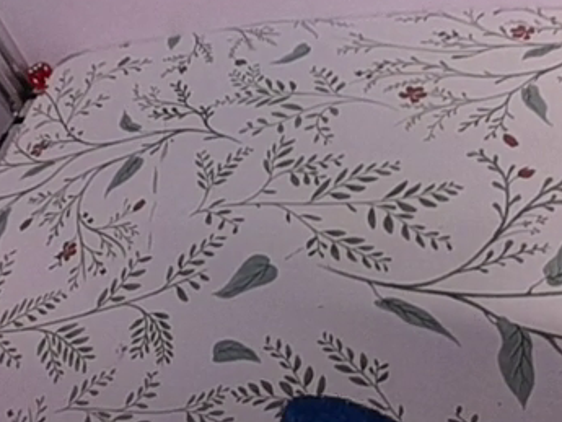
What is the distance between the camera and pixel (430, 325) (millimeters)? Answer in JSON.

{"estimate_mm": 229}

What is the distance between the camera and pixel (504, 178) (millimeters)? Answer in JSON.

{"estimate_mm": 263}

What is the distance between the camera and pixel (424, 354) (millimeters)? Answer in JSON.

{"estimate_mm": 222}

What is the distance between the camera and pixel (499, 331) (millimeters)? Answer in JSON.

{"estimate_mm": 219}

What is the distance between the camera and pixel (452, 132) (millimeters)? Answer in JSON.

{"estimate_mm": 289}

